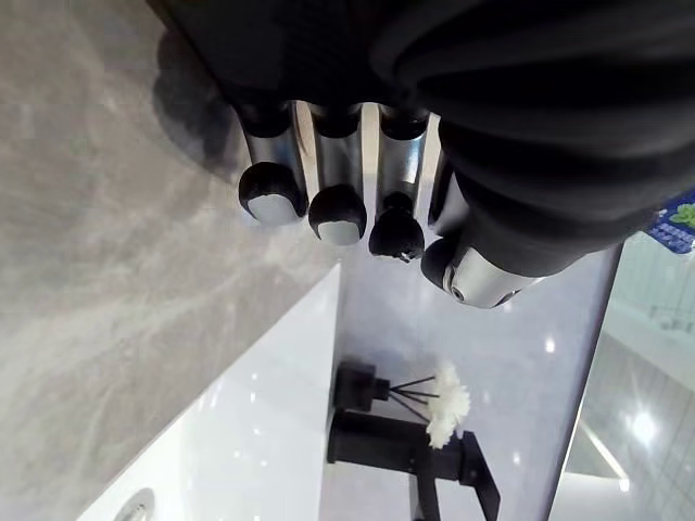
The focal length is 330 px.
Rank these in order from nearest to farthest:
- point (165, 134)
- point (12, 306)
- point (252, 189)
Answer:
point (12, 306) → point (165, 134) → point (252, 189)

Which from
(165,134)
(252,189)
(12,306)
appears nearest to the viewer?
(12,306)

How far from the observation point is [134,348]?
0.075 metres

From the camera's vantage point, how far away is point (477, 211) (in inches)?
2.68

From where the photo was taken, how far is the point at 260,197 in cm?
9.2

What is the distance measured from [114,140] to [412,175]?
0.095m

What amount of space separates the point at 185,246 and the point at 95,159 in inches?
1.25

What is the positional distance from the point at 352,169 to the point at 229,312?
0.065 metres

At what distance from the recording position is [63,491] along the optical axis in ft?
0.218

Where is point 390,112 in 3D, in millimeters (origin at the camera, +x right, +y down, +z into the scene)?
(10, -48, 100)

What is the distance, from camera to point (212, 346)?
10.6cm

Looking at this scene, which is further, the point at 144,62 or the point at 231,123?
the point at 231,123

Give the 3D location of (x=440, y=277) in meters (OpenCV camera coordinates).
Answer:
(0.027, 0.002, 0.105)

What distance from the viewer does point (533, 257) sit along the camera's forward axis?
7.2 cm

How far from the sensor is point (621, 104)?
40 millimetres

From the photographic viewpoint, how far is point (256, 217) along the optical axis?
4.03 inches

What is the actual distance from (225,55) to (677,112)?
76mm

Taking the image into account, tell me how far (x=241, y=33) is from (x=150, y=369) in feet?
0.260

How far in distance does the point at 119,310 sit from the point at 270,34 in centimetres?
6.4

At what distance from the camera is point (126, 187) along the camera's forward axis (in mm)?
65

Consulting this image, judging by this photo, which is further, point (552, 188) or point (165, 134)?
point (165, 134)

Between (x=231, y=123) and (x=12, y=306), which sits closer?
(x=12, y=306)

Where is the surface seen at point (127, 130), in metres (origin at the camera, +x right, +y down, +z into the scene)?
(-0.044, -0.027, 0.063)
